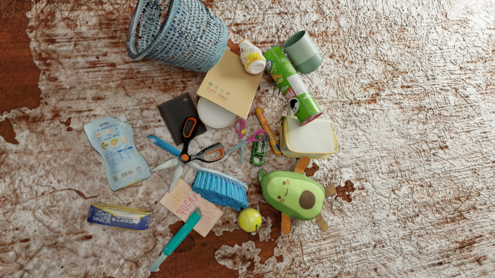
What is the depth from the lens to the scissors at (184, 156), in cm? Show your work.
Edges: (169, 192), (220, 143)
Real size across the view ≈ 18.5 cm
Size in pixels = √((220 − 169)² + (192 − 143)²) = 71 px
Focal length ≈ 350 px
Distance from the camera = focal length × real size ÷ size in pixels = 350 × 18.5 ÷ 71 = 91.2 cm
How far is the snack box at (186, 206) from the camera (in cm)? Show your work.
Edges: (166, 192), (212, 228)
Real size across the view ≈ 15.6 cm
Size in pixels = √((212 − 166)² + (228 − 192)²) = 58 px
Distance from the camera = focal length × real size ÷ size in pixels = 350 × 15.6 ÷ 58 = 94.1 cm
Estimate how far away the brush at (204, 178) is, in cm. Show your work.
Edges: (148, 138), (246, 190)
Real size across the view ≈ 29.8 cm
Size in pixels = √((246 − 148)² + (190 − 138)²) = 111 px
Distance from the camera = focal length × real size ÷ size in pixels = 350 × 29.8 ÷ 111 = 94.0 cm
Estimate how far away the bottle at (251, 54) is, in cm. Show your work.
Edges: (243, 39), (259, 73)
Real size across the view ≈ 10.7 cm
Size in pixels = √((259 − 243)² + (73 − 39)²) = 38 px
Distance from the camera = focal length × real size ÷ size in pixels = 350 × 10.7 ÷ 38 = 98.6 cm
